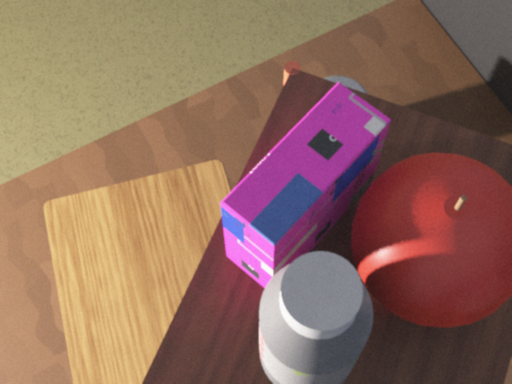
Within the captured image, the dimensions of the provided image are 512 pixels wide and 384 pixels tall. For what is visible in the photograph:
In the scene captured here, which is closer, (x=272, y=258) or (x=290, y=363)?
(x=290, y=363)

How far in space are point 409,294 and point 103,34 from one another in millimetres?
1833

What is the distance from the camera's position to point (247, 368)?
36.1 cm

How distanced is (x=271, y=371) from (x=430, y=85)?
2.244 ft

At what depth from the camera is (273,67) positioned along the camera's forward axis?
965 millimetres

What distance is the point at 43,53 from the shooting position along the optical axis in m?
2.008

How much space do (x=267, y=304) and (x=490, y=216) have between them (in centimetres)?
10.0

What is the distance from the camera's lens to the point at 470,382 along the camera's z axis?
358 mm

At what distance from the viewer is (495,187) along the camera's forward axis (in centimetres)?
32.4

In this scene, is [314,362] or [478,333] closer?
[314,362]

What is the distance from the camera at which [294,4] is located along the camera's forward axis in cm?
206.9

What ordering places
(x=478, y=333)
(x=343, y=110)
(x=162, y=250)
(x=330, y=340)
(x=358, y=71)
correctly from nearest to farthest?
(x=330, y=340), (x=343, y=110), (x=478, y=333), (x=162, y=250), (x=358, y=71)

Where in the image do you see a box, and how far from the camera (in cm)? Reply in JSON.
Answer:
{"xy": [303, 184], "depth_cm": 32.5}

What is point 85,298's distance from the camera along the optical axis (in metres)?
0.840

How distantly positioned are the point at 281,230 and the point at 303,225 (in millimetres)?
20

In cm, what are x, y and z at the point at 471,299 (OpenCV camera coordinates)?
(9.0, 4.5, 31.7)

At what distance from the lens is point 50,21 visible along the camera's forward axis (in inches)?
80.74

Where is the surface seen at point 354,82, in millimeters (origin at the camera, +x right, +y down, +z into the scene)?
(104, -117, 812)
